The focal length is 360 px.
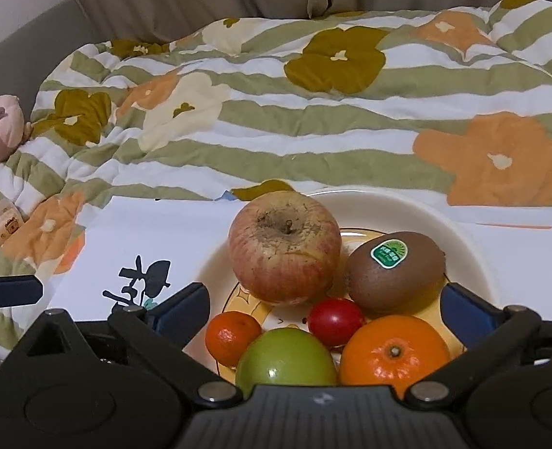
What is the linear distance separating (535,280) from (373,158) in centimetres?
39.5

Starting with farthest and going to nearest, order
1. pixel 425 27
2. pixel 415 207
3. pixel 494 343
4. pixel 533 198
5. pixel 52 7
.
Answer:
pixel 52 7 > pixel 425 27 > pixel 533 198 > pixel 415 207 > pixel 494 343

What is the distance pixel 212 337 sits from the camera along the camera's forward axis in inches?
8.32

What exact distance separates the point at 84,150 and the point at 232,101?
44.6 cm

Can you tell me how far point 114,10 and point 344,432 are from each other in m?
1.68

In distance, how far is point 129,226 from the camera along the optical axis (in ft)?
1.17

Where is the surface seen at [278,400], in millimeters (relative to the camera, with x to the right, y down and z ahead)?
(0, 30, 56)

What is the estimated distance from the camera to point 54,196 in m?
0.81

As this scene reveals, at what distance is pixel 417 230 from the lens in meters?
0.23

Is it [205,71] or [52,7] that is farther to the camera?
[52,7]

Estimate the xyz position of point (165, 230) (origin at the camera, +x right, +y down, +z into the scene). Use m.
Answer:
(-0.107, 0.006, 0.338)

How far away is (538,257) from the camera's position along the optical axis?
210mm

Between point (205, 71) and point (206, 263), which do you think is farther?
point (205, 71)

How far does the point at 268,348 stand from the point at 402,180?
0.42 meters

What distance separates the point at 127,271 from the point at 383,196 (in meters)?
0.23

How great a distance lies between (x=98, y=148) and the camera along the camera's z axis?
868 mm

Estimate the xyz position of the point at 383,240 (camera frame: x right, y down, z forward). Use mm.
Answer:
(65, 10, 213)

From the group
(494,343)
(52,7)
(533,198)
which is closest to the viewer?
(494,343)

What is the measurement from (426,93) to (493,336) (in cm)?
65.4

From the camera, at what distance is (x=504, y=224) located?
24.4 cm

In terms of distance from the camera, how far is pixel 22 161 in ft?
2.69

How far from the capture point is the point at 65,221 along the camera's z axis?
73.9 cm

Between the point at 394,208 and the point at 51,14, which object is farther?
the point at 51,14
